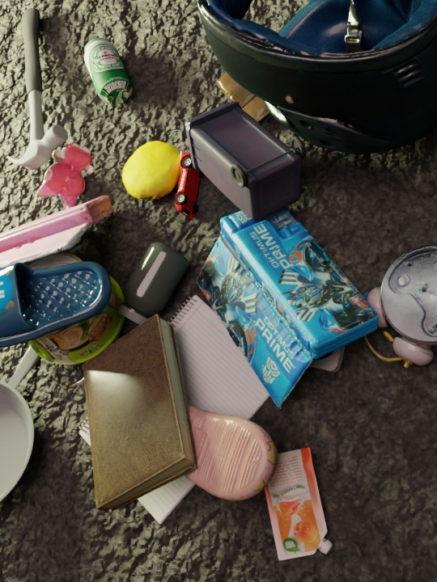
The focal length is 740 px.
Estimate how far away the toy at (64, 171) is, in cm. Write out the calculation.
Opposite edges: (87, 150), (64, 206)
Real size across the view ≈ 9.0 cm
Apparent size = √((87 - 64)² + (206 - 150)²) = 61 px
Depth = focal length × real size / apparent size = 740 × 9.0 / 61 = 109.2 cm
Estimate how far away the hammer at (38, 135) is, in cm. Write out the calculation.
Opposite edges: (36, 9), (19, 165)
Real size across the view ≈ 25.0 cm
Apparent size = √((36 - 19)² + (165 - 9)²) = 157 px
Depth = focal length × real size / apparent size = 740 × 25.0 / 157 = 117.8 cm
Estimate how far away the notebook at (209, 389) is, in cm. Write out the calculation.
Opposite edges: (250, 367), (138, 500)
Real size across the view ≈ 22.7 cm
Apparent size = √((250 - 138)² + (500 - 367)²) = 174 px
Depth = focal length × real size / apparent size = 740 × 22.7 / 174 = 96.5 cm
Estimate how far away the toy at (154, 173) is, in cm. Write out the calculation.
Opposite edges: (152, 140), (152, 199)
Real size across the view ≈ 8.4 cm
Apparent size = 199 - 140 = 59 px
Depth = focal length × real size / apparent size = 740 × 8.4 / 59 = 105.4 cm
